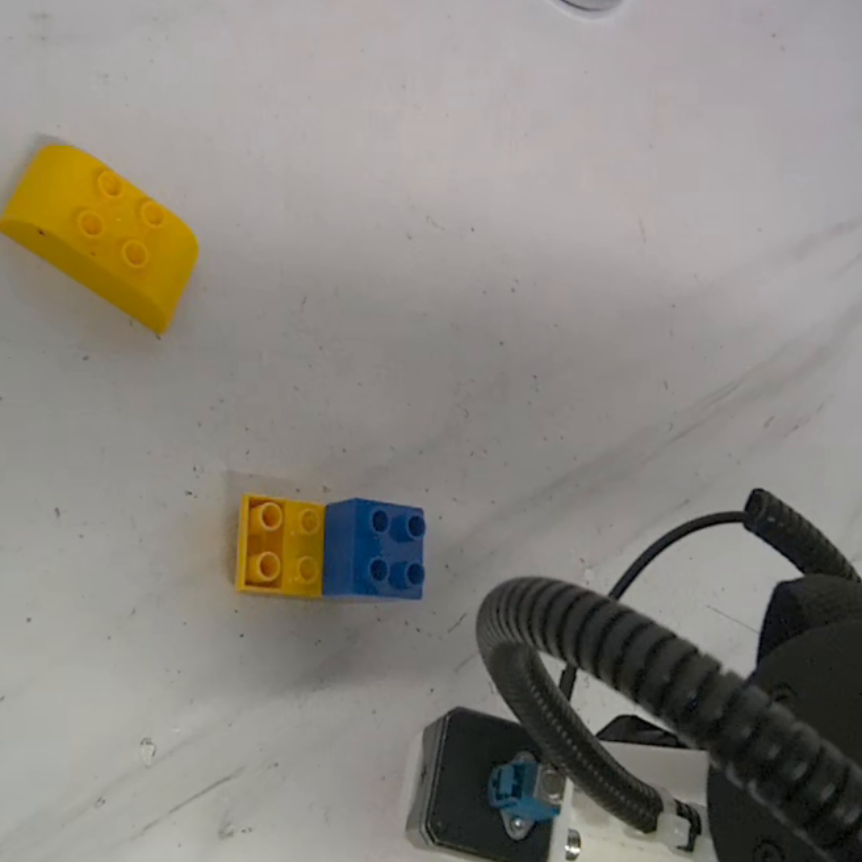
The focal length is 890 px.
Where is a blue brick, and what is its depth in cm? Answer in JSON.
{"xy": [368, 530], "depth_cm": 30.7}
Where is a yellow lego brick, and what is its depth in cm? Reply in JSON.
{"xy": [79, 213], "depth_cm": 28.6}
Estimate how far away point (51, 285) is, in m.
0.297
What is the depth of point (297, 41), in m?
0.381
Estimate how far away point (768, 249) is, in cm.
60.7
